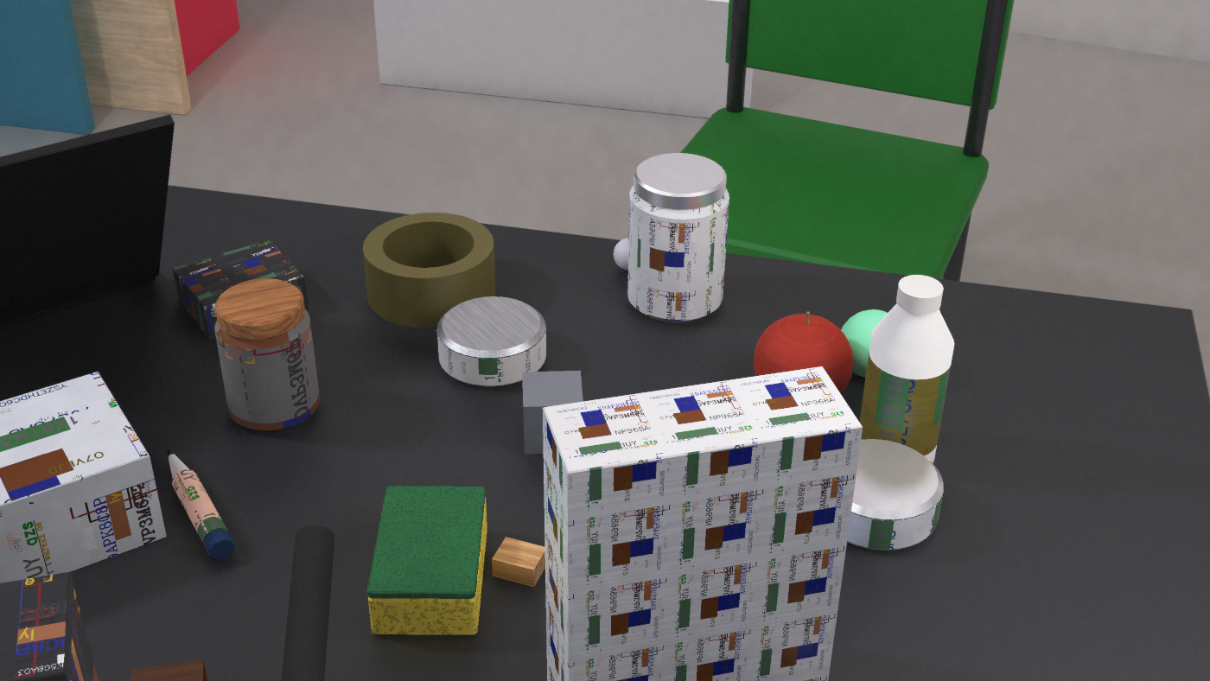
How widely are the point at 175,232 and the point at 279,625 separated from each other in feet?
1.73

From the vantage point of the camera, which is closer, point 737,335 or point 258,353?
point 258,353

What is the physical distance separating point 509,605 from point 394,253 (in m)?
0.41

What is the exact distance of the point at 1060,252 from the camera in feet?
9.46

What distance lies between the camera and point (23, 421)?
976 mm

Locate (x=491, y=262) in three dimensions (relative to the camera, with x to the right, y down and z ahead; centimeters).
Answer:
(-9.4, -6.5, 121.5)

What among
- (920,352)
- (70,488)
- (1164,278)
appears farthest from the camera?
(1164,278)

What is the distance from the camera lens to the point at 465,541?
3.054 feet

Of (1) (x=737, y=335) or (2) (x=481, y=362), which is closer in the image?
(2) (x=481, y=362)

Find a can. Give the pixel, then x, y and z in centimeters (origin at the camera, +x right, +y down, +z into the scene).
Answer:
[894, 497], at (19.3, 10.4, 97.5)

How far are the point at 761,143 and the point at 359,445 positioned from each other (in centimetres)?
130.1

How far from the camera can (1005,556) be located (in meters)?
0.98

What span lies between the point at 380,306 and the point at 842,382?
1.266ft

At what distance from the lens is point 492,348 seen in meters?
1.12

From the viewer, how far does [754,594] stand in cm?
80.5

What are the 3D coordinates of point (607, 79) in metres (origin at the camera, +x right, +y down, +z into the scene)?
(0.005, -0.600, 3.371)

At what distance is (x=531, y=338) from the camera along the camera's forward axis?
44.42 inches

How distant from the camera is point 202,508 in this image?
98.5 cm
